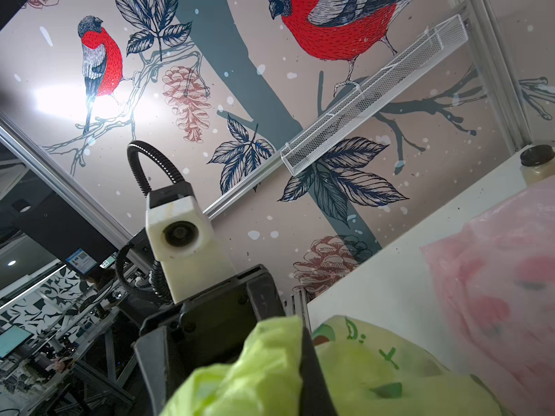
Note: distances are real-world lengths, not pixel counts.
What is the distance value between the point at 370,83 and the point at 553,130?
46.3 centimetres

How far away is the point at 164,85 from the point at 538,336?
0.822 metres

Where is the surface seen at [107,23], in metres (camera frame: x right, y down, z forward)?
(-0.379, -0.387, 0.545)

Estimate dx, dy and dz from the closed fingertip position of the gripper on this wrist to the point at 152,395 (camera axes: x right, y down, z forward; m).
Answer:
(-0.066, 0.033, 0.020)

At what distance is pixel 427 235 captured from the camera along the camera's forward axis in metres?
0.563

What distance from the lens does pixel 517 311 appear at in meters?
0.334

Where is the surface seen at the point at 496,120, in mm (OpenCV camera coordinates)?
(598, -224, 596)

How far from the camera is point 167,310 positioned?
0.586 ft

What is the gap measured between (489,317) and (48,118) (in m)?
0.998

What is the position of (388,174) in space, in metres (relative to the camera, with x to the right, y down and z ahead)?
(0.317, -0.089, 0.646)

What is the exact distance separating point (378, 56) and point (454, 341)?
587 millimetres

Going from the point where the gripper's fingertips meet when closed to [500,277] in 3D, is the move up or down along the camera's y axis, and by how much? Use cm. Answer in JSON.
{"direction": "down", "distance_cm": 6.3}

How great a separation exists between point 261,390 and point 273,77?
0.621 metres

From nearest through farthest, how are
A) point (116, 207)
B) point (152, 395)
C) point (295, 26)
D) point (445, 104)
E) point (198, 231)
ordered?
point (152, 395) < point (198, 231) < point (295, 26) < point (445, 104) < point (116, 207)

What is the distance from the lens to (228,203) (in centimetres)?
64.3

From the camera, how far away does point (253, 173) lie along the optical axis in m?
0.613

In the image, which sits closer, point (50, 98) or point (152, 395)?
point (152, 395)

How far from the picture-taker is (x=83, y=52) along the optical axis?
56.2 cm

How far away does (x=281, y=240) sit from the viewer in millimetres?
709

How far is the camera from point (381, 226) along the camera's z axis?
0.691 m

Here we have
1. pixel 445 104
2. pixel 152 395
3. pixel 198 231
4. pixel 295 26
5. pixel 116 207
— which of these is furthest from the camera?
pixel 116 207

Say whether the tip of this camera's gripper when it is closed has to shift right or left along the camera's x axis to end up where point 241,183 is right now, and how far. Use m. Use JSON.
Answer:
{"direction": "left", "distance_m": 0.098}

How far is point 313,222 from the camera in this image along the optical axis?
69.0 centimetres

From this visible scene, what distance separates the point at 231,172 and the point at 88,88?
14.75 inches

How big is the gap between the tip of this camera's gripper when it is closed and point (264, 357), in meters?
0.028

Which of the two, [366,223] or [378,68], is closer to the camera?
[378,68]
